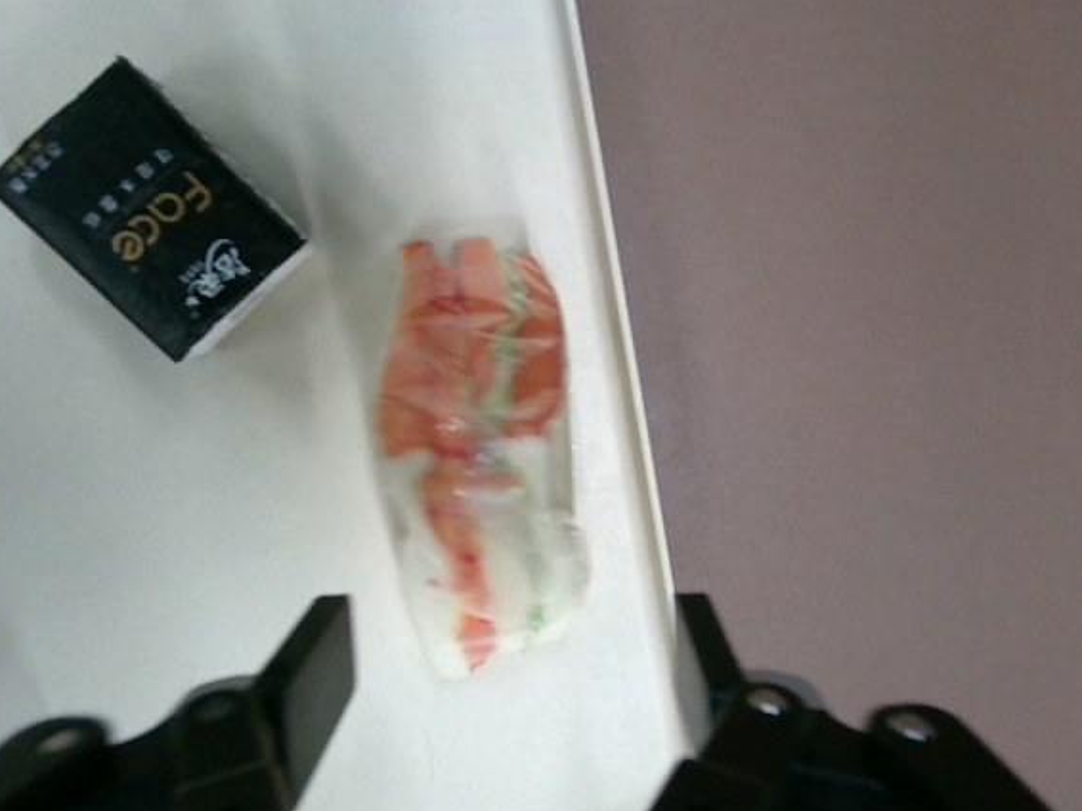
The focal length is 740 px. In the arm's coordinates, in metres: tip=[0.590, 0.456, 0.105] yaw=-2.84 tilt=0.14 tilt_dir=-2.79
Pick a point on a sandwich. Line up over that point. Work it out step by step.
Sandwich: at (476, 454)
Spot straight below the gripper: (499, 502)
Offset right in the picture ≈ -0.007 m
Offset up in the picture ≈ 0.017 m
Picture right, in the arm's axes = (cos(yaw), sin(yaw)) = (cos(-2.84), sin(-2.84)) = (-0.955, -0.297)
Picture up, in the arm's axes = (-sin(yaw), cos(yaw)) = (0.297, -0.955)
Move = offset right · picture right + offset up · picture up = -0.007 · (-0.955, -0.297) + 0.017 · (0.297, -0.955) = (0.012, -0.014) m
Goal = tip + move = (0.590, 0.456) + (0.012, -0.014) = (0.602, 0.442) m
Length of the move = √(0.012² + (-0.014)²) = 0.018 m
Lined up already (within 0.02 m)? 0.018 < 0.02, so yes
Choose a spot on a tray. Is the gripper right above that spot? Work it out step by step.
Tray: at (232, 534)
Spot straight below the gripper: (499, 502)
Offset right in the picture ≈ -0.091 m
Offset up in the picture ≈ -0.014 m
Picture right, in the arm's axes = (cos(yaw), sin(yaw)) = (cos(-2.84), sin(-2.84)) = (-0.955, -0.297)
Picture up, in the arm's axes = (-sin(yaw), cos(yaw)) = (0.297, -0.955)
Move = offset right · picture right + offset up · picture up = -0.091 · (-0.955, -0.297) + (-0.014) · (0.297, -0.955) = (0.083, 0.040) m
Goal = tip + move = (0.590, 0.456) + (0.083, 0.040) = (0.673, 0.496) m
Length of the move = √(0.083² + 0.040²) = 0.092 m
Lined up (within 0.02 m)? 0.092 ≥ 0.02, so no
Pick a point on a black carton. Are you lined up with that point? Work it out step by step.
Black carton: at (146, 211)
Spot straight below the gripper: (499, 502)
Offset right in the picture ≈ -0.099 m
Offset up in the picture ≈ 0.093 m
Picture right, in the arm's axes = (cos(yaw), sin(yaw)) = (cos(-2.84), sin(-2.84)) = (-0.955, -0.297)
Picture up, in the arm's axes = (-sin(yaw), cos(yaw)) = (0.297, -0.955)
Move = offset right · picture right + offset up · picture up = -0.099 · (-0.955, -0.297) + 0.093 · (0.297, -0.955) = (0.122, -0.059) m
Goal = tip + move = (0.590, 0.456) + (0.122, -0.059) = (0.712, 0.397) m
Length of the move = √(0.122² + (-0.059)²) = 0.136 m
Lined up (within 0.02 m)? 0.136 ≥ 0.02, so no
